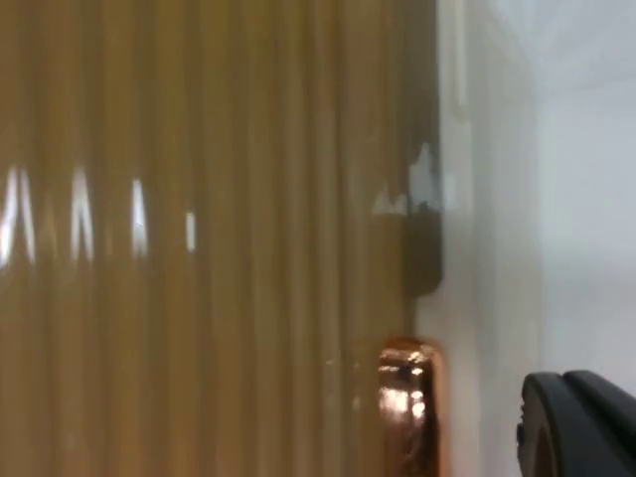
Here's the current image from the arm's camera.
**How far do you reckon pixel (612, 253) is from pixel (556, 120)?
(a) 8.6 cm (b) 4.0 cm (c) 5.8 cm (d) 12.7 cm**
c

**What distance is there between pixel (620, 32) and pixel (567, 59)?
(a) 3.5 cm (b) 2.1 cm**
b

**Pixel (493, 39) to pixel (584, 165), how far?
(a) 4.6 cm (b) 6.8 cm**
b

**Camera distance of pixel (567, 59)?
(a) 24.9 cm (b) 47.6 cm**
a

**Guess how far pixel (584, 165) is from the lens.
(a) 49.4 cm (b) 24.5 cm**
b

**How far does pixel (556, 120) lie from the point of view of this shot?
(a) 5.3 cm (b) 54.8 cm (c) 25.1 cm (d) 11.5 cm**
c

